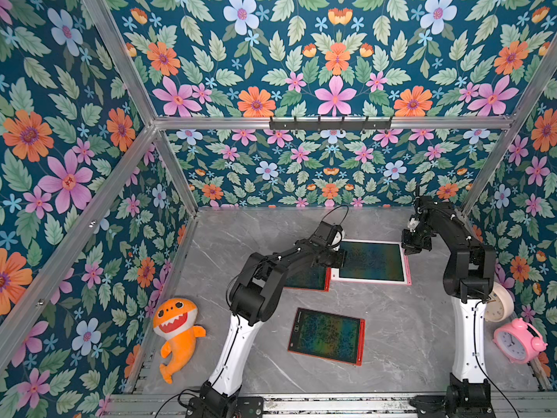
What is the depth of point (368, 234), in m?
1.14
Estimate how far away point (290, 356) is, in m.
0.85
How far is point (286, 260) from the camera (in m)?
0.67
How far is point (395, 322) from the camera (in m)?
0.92
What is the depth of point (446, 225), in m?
0.77
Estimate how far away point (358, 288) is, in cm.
99.0
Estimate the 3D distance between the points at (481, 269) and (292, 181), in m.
0.75
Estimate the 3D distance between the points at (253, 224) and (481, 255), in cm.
83.0
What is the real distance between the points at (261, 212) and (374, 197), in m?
0.49
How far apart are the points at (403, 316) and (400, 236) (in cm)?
34.0
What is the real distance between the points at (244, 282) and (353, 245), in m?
0.57
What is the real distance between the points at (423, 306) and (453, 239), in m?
0.33
